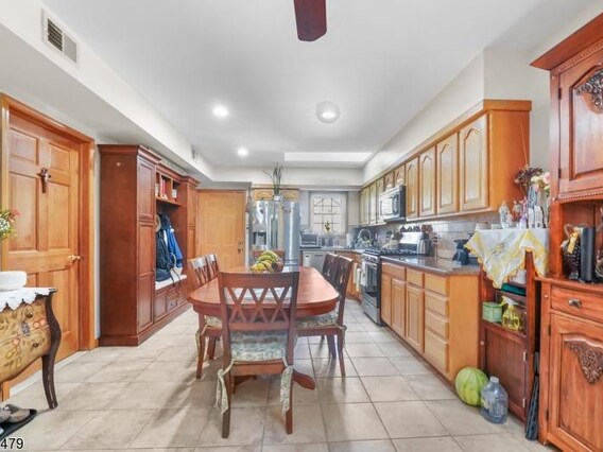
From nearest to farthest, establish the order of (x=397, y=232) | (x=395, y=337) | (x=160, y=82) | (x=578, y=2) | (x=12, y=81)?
(x=578, y=2) < (x=12, y=81) < (x=160, y=82) < (x=395, y=337) < (x=397, y=232)

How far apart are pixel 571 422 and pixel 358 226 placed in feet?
15.8

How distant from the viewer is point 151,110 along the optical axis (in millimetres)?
3181

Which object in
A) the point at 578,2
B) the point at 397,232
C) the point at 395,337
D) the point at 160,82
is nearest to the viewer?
the point at 578,2

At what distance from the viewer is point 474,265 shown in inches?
102

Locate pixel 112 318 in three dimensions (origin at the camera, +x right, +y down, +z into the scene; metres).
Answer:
(-1.93, 0.95, 3.11)

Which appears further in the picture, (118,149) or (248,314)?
(118,149)

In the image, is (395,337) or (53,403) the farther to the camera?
(395,337)

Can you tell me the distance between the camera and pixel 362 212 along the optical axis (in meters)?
6.00

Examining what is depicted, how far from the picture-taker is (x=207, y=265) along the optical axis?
9.87 ft

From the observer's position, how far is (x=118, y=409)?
2.01 m

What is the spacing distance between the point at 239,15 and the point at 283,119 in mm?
1679

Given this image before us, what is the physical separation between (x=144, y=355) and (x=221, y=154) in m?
3.28

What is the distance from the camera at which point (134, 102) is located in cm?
281

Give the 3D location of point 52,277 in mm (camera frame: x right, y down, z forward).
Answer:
(-2157, 446, 2652)

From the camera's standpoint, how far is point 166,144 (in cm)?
357

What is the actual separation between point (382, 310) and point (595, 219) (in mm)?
2369

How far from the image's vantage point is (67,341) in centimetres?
281

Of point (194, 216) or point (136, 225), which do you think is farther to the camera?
point (194, 216)

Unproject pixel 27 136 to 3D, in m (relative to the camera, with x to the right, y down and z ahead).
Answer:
(-2.15, -0.70, 2.40)

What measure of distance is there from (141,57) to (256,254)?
3.25m

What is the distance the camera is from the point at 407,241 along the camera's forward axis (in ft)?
13.5

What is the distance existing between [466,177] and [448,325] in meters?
1.23
